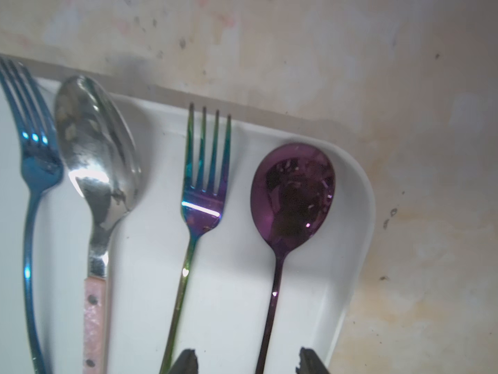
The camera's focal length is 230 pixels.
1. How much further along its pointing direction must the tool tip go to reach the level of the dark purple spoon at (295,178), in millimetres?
40 millimetres
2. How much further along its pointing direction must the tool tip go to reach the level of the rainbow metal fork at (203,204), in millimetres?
45 millimetres
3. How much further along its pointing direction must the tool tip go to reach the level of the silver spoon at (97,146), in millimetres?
44 millimetres
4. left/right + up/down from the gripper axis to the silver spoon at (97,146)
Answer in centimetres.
Left by 7.2 centimetres, up by 6.6 centimetres
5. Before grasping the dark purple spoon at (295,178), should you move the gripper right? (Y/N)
Y
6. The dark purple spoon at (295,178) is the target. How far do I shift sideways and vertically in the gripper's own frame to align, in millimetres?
Right by 19 millimetres, up by 53 millimetres
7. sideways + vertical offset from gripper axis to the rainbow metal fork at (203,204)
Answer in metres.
Left by 0.026 metres, up by 0.038 metres
